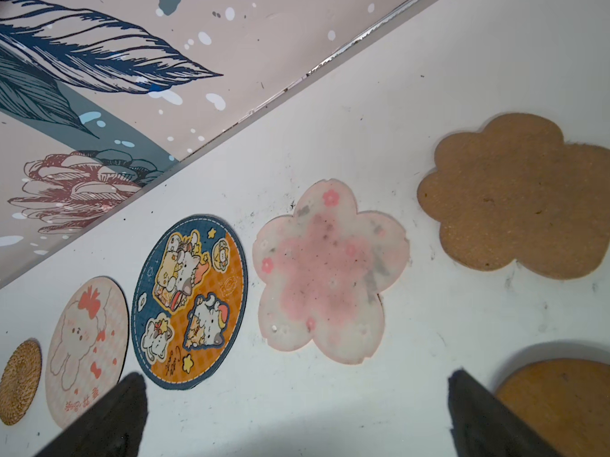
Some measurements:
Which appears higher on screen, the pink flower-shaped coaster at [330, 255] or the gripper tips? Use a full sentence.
In the image, the pink flower-shaped coaster at [330, 255] appears higher than the gripper tips.

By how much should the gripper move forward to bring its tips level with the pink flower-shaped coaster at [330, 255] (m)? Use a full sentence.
The fingertips would draw level with the pink flower-shaped coaster at [330, 255] after a forward move of 0.173 m.

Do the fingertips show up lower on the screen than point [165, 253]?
Yes.

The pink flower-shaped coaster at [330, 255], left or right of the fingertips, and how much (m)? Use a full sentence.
Lining my fingers up with the pink flower-shaped coaster at [330, 255] takes a sideways move of 0.030 m right.

